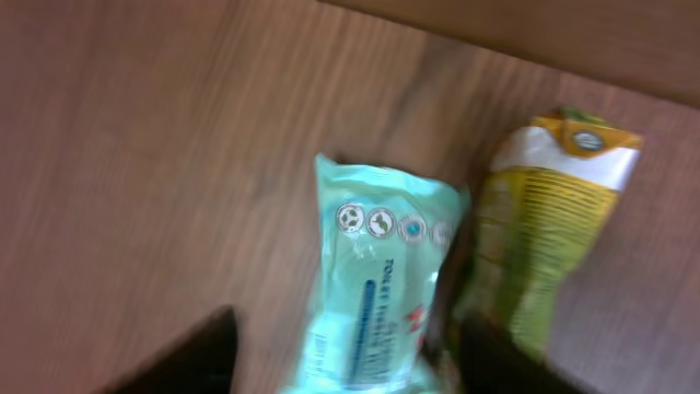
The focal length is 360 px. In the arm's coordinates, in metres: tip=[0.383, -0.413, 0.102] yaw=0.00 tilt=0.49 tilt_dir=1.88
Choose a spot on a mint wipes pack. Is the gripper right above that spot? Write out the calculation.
Mint wipes pack: at (389, 211)
Spot straight below the gripper: (372, 273)
Error right in the image: about 0.007 m
Error up in the image: about 0.030 m
Image right, in the arm's axes = (cos(yaw), sin(yaw)) = (cos(0.00), sin(0.00)) = (1.000, 0.000)
Image up, in the arm's axes = (-sin(yaw), cos(yaw)) = (0.000, 1.000)
Move = error right * image right + error up * image up = 0.007 * (1.000, 0.000) + 0.030 * (0.000, 1.000) = (0.007, 0.030) m
Target = tip + move = (0.383, -0.413) + (0.007, 0.030) = (0.390, -0.383) m
Length of the move = sqrt(0.007^2 + 0.030^2) = 0.031 m
Lined up (within 0.02 m)? 0.031 >= 0.02, so no
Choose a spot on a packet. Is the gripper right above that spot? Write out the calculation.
Packet: at (564, 160)
Spot straight below the gripper: (372, 273)
Error right in the image: about 0.072 m
Error up in the image: about 0.050 m
Image right, in the arm's axes = (cos(yaw), sin(yaw)) = (cos(0.00), sin(0.00)) = (1.000, 0.000)
Image up, in the arm's axes = (-sin(yaw), cos(yaw)) = (0.000, 1.000)
Move = error right * image right + error up * image up = 0.072 * (1.000, 0.000) + 0.050 * (0.000, 1.000) = (0.072, 0.050) m
Target = tip + move = (0.383, -0.413) + (0.072, 0.050) = (0.455, -0.363) m
Length of the move = sqrt(0.072^2 + 0.050^2) = 0.088 m
Lined up (within 0.02 m)? 0.088 >= 0.02, so no
